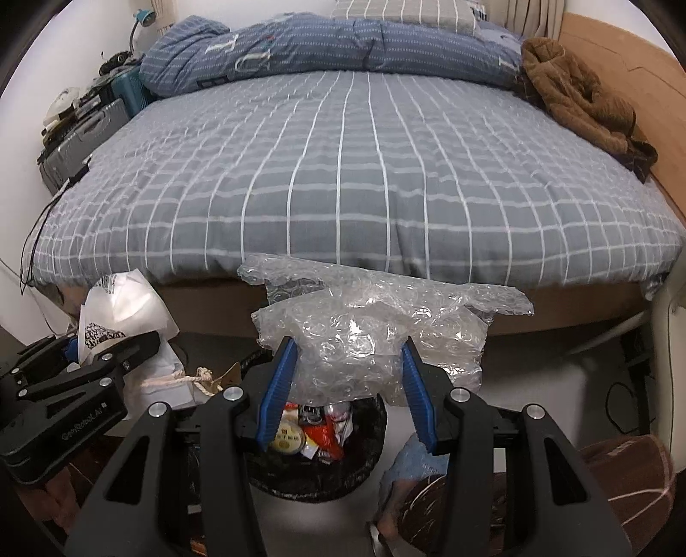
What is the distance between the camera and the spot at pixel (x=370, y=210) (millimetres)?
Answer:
250 millimetres from the camera.
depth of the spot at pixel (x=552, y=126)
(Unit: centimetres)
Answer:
49 centimetres or so.
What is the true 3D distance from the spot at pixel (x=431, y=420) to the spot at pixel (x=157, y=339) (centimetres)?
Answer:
Somewhere around 16 centimetres.
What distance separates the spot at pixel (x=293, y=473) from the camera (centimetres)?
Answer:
About 37 centimetres from the camera.
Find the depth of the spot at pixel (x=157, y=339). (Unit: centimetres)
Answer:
About 13 centimetres.
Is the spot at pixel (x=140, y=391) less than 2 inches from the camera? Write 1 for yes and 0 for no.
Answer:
0
